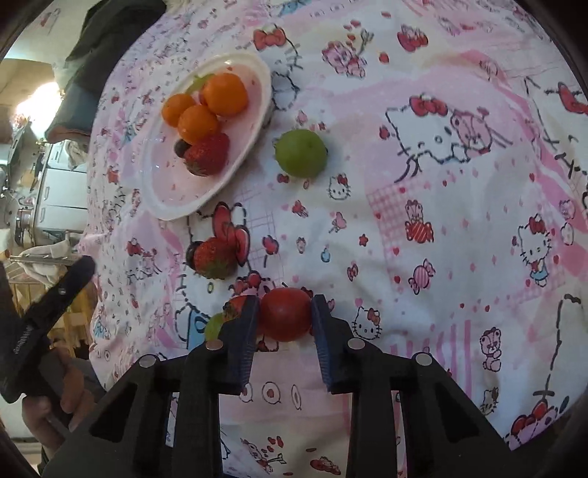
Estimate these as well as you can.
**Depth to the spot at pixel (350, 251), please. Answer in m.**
0.125 metres.

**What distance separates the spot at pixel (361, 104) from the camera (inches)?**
4.8 inches.

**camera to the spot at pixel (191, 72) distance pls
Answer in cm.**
20.5 centimetres.

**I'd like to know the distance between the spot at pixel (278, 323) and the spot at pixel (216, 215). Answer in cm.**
11.3 centimetres.

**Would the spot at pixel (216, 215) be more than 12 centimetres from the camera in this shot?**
Yep.

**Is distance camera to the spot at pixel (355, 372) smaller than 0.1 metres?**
Yep.

